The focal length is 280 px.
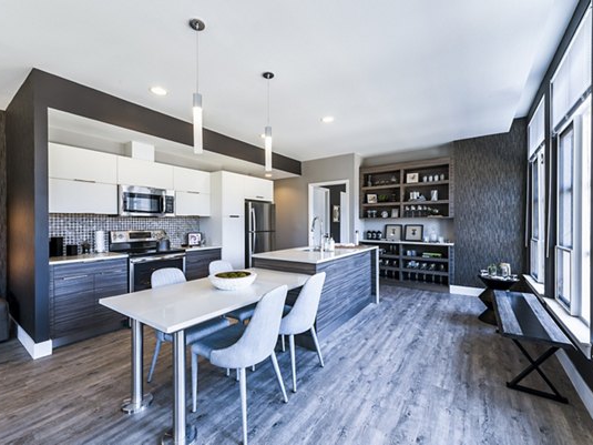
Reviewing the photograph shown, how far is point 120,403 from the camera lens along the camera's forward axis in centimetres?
197

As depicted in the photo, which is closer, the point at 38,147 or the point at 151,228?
the point at 38,147

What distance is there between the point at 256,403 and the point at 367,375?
97cm

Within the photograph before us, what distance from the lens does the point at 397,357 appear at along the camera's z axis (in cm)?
275

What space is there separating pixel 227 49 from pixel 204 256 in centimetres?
305

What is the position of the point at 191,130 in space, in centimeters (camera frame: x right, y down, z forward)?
(-149, -130, 394)

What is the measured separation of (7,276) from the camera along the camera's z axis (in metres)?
3.34

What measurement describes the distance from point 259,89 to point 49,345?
332 cm

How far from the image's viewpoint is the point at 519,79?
2.94 metres

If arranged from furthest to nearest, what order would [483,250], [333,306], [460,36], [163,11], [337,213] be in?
[337,213] → [483,250] → [333,306] → [460,36] → [163,11]

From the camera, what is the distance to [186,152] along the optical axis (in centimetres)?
429

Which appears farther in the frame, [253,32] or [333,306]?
[333,306]

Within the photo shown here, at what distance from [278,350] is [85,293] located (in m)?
2.15

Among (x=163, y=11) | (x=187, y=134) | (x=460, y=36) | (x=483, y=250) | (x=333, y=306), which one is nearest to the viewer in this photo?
(x=163, y=11)

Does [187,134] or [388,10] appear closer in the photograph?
[388,10]

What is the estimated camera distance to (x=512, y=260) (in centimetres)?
474

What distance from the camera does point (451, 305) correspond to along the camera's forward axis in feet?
14.5

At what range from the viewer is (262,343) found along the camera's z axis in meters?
1.72

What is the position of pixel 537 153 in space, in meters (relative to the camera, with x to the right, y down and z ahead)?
(3.30, -0.94, 4.04)

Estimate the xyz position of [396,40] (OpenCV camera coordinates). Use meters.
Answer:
(0.78, -1.43, 2.27)

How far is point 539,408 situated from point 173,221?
4772 mm

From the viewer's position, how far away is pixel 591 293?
1.95 m

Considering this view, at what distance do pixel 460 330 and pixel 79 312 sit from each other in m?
4.29
